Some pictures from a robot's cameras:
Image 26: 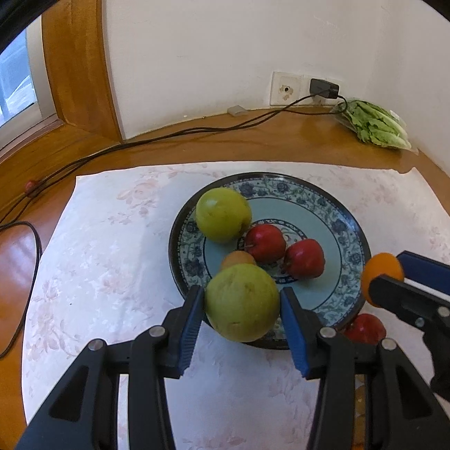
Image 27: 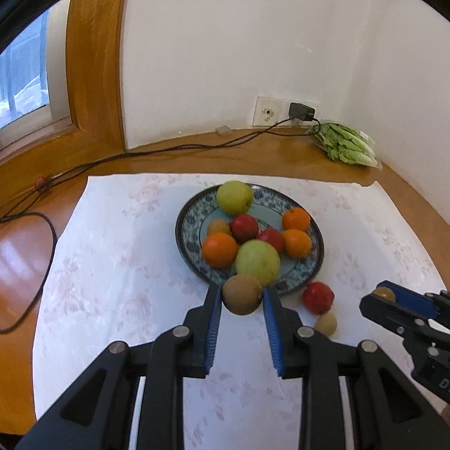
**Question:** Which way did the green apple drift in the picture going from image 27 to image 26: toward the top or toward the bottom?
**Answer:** Toward the bottom.

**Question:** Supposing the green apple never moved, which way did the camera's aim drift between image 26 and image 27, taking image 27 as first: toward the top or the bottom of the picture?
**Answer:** The top.

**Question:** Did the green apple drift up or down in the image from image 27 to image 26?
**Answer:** Down.

